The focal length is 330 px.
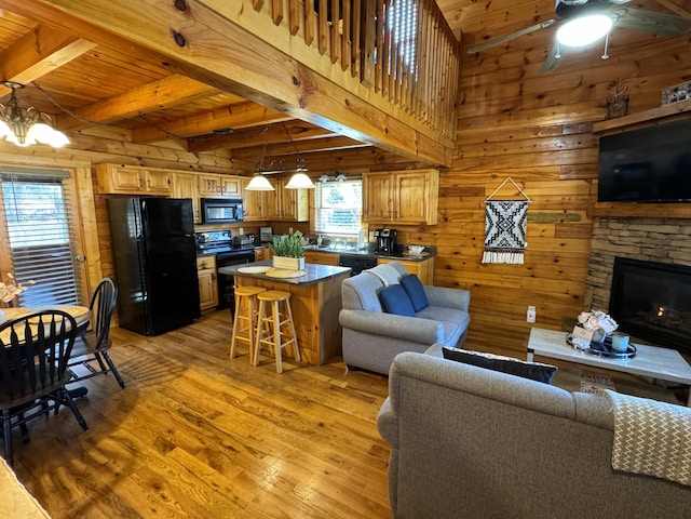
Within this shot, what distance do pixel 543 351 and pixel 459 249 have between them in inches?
78.5

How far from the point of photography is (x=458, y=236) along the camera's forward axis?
443 centimetres

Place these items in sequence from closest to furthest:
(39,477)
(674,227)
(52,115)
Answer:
(39,477)
(674,227)
(52,115)

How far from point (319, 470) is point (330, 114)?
2.17 meters

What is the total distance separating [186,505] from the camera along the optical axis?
1.75 m

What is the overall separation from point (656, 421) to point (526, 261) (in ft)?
10.7

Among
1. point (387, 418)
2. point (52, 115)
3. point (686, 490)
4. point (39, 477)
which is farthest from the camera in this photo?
point (52, 115)

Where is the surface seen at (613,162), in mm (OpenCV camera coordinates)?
(2616, -942, 3170)

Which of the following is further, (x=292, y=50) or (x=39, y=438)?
(x=39, y=438)

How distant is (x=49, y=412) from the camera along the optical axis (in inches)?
99.9

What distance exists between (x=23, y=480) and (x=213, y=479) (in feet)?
3.61

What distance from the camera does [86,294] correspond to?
13.2ft

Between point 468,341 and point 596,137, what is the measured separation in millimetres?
2722

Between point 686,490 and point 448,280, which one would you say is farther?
point 448,280

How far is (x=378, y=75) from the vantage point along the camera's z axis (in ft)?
7.72

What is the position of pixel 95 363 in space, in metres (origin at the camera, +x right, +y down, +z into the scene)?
(-2.53, 1.06, 3.29)

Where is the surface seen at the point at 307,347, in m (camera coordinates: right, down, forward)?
(-0.40, 0.92, 3.39)

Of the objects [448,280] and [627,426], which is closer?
[627,426]

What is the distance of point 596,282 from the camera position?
3557 mm

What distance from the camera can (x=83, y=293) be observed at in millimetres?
4020

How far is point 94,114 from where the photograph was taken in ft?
10.6

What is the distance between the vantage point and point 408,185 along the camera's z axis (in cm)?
446

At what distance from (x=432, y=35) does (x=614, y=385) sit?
3.66 m
